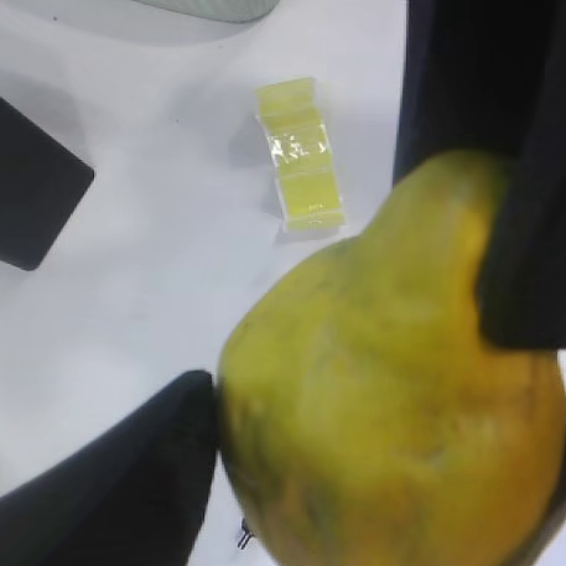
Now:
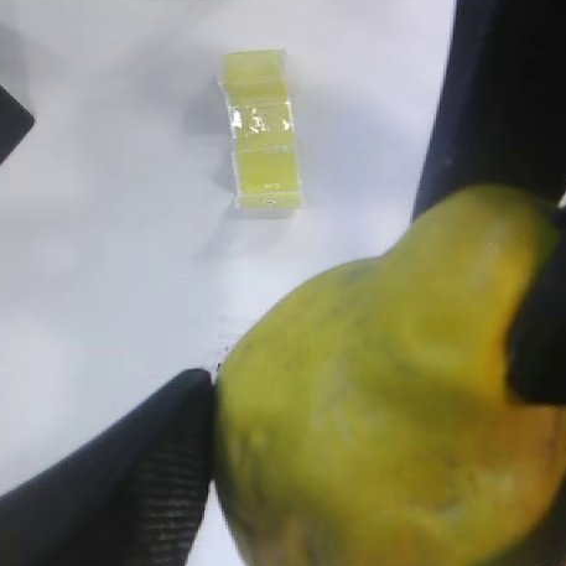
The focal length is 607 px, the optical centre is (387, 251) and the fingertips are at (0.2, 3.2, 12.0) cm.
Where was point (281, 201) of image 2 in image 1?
[326, 220]
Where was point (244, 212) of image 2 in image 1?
[292, 234]
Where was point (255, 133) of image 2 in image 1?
[295, 158]
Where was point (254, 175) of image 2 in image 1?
[298, 198]
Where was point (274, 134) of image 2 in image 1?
[312, 157]
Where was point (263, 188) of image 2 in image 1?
[308, 210]
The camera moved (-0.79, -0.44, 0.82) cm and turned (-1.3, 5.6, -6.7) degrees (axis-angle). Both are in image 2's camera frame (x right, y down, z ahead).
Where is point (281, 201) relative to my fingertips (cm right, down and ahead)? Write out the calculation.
In image 1: (326, 220)
Lens distortion: small
Corrected for the turn = (326, 220) rotated by (1.3, -5.6, 6.7) degrees = (270, 195)
Parallax in x = 270 − 281 = -11 px
Pixels from centre = 270 − 387 = -117 px
Depth = (focal length × move right − pixels from centre × move ahead) ÷ parallax = (607 × (-0.79) − (-117) × 0.82) ÷ (-11) = (-479.53 − (-95.94)) ÷ (-11) = -383.59 ÷ (-11) = 34.9 cm
Right of the camera = (x − centre x) × depth ÷ focal length = (281 − 387) × 34.9 ÷ 607 = -6.1 cm
Down from the camera = (y − centre y) × depth ÷ focal length = (201 − 251) × 34.9 ÷ 607 = -2.9 cm
Offset = (right, down, depth) − fingertips = (-6.1, -2.9, 34.9) − (0.2, 3.2, 12.0) = (-6.3, -6.1, 22.9) cm
Between the fingers? no
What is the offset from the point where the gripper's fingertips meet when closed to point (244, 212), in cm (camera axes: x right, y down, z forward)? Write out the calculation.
In image 1: (292, 234)
Lens distortion: small
Corrected for the turn = (292, 234) rotated by (1.3, -5.6, 6.7) degrees = (234, 205)
Parallax in x = 234 − 244 = -10 px
Pixels from centre = 234 − 387 = -153 px
Depth = (focal length × move right − pixels from centre × move ahead) ÷ parallax = (607 × (-0.79) − (-153) × 0.82) ÷ (-10) = (-479.53 − (-125.46)) ÷ (-10) = -354.07 ÷ (-10) = 35.4 cm
Right of the camera = (x − centre x) × depth ÷ focal length = (244 − 387) × 35.4 ÷ 607 = -8.3 cm
Down from the camera = (y − centre y) × depth ÷ focal length = (212 − 251) × 35.4 ÷ 607 = -2.3 cm
Offset = (right, down, depth) − fingertips = (-8.3, -2.3, 35.4) − (0.2, 3.2, 12.0) = (-8.5, -5.5, 23.4) cm
Between the fingers? no
